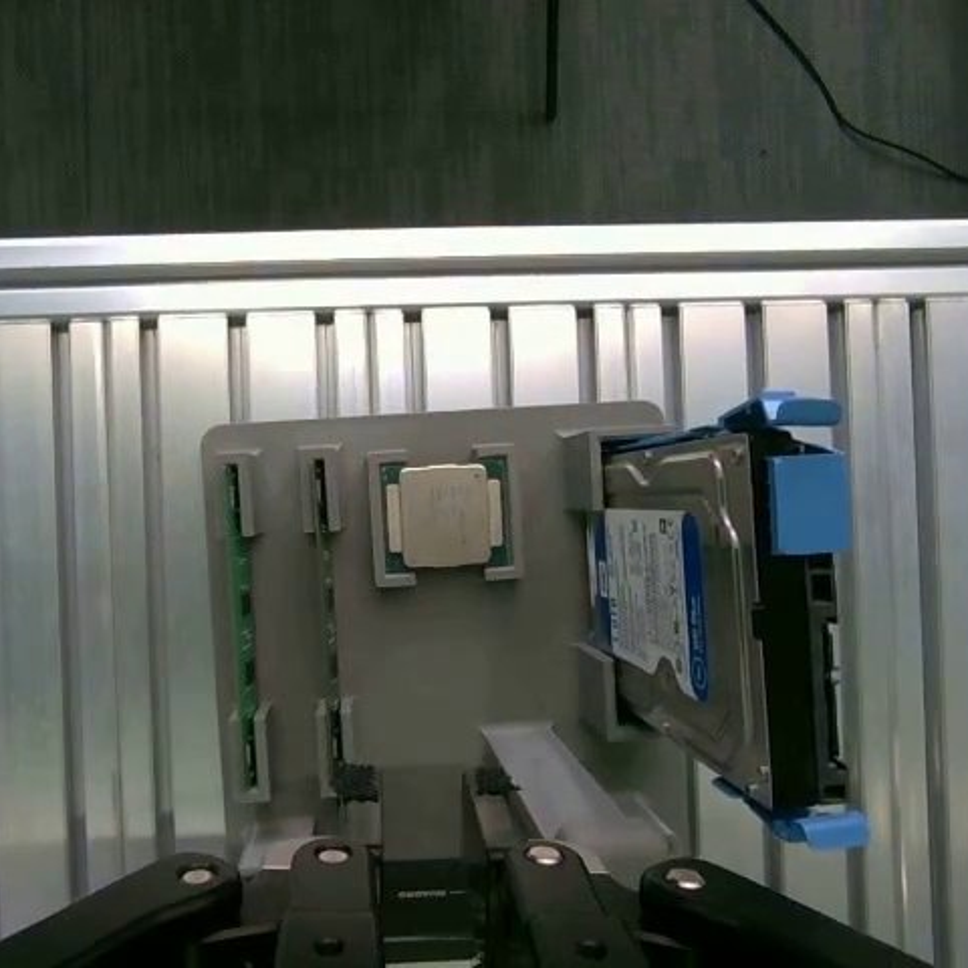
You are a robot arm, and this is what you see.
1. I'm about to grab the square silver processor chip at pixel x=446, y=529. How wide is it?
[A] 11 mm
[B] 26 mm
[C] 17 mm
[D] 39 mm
D
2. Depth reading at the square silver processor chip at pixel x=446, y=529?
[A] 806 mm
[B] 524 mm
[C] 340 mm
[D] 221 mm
C
